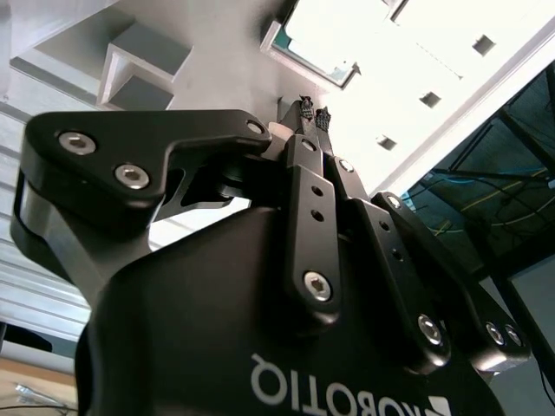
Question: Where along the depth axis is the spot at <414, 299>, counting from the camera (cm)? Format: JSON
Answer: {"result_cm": 8.3}

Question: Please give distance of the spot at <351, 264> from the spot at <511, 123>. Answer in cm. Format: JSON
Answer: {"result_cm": 118.3}

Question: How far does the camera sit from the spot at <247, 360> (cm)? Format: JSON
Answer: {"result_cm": 6.1}

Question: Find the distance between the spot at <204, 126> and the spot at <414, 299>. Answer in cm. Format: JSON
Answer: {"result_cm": 7.5}

